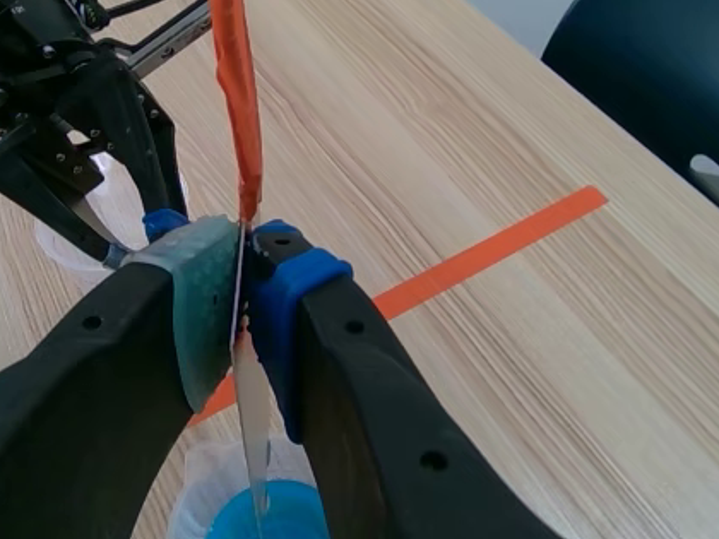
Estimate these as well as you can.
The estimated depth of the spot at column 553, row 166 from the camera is 52.8 centimetres.
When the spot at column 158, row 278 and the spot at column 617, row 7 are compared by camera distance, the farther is the spot at column 617, row 7.
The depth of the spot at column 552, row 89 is 57.3 centimetres.
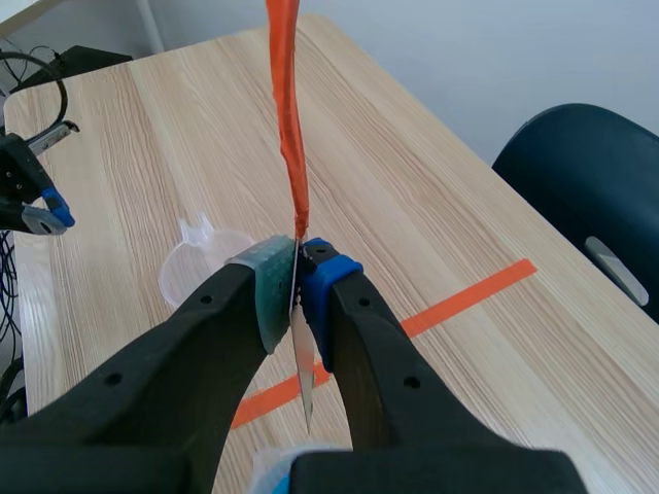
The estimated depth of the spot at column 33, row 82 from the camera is 118.3 centimetres.
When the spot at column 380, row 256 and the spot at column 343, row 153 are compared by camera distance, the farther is the spot at column 343, row 153.
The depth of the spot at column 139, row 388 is 6.2 centimetres.
